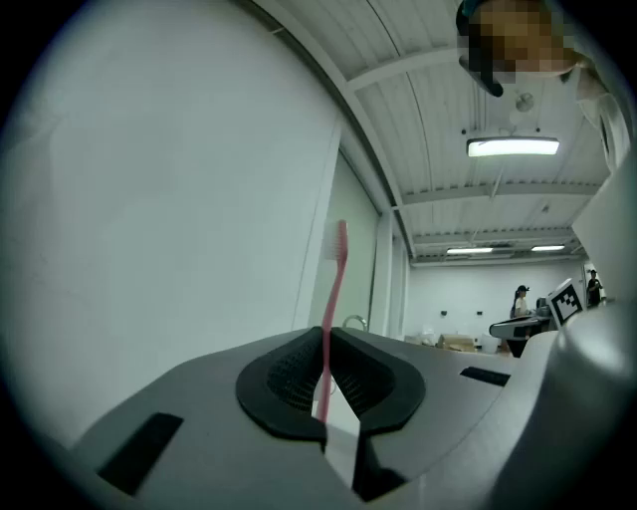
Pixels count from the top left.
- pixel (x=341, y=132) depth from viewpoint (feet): 4
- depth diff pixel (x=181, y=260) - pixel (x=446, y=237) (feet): -9
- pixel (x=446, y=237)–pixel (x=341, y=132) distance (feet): 11
